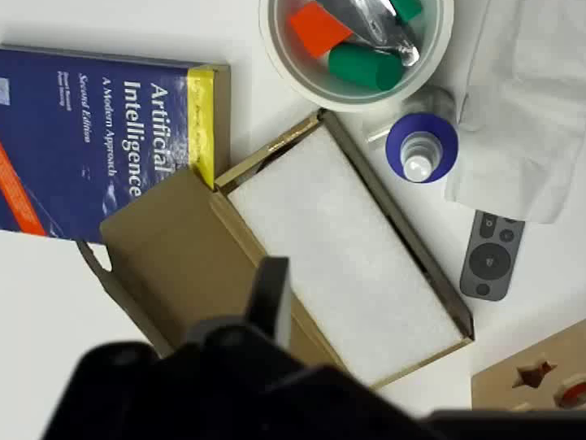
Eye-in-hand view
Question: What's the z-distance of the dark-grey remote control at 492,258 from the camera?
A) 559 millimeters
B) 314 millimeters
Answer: A

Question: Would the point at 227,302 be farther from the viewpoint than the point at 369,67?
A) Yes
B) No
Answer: A

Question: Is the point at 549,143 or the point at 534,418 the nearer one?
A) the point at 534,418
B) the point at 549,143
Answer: A

